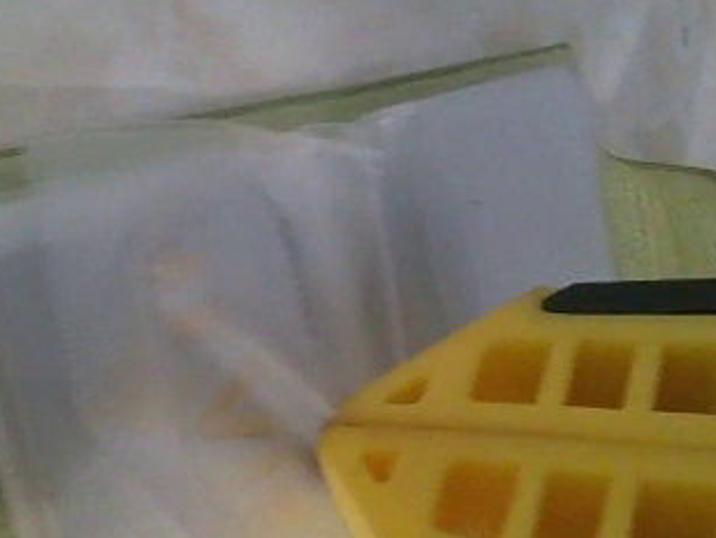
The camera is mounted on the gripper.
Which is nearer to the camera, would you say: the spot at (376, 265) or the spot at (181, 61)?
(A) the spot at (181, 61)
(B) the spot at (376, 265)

(A)

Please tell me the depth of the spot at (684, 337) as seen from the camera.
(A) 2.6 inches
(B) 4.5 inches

(B)

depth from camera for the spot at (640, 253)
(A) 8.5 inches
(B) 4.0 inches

(A)

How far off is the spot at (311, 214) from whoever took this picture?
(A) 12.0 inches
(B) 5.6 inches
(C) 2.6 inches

(B)

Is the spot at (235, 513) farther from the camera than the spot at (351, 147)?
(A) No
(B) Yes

(A)

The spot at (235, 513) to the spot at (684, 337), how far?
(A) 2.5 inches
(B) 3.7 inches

(A)

